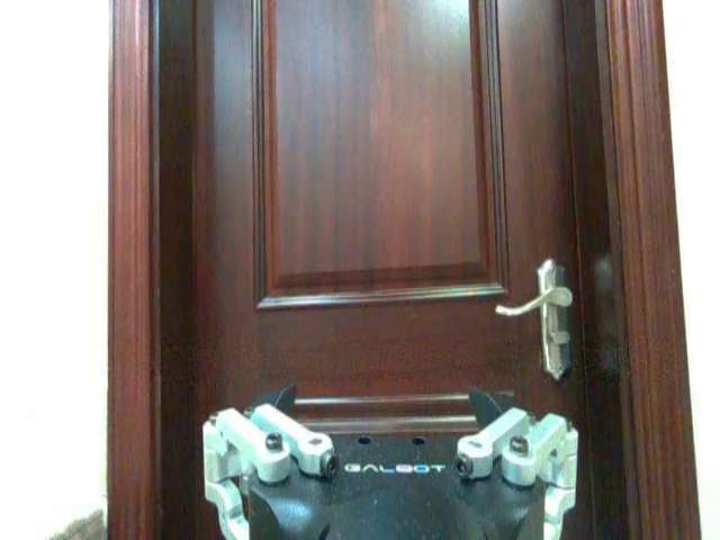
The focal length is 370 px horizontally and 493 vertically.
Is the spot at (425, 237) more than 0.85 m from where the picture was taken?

nope

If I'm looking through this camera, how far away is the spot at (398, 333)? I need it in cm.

64.5 cm

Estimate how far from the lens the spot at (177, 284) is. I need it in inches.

24.6 in

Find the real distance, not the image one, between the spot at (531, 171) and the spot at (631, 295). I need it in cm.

21.7 cm

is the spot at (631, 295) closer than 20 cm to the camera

nope

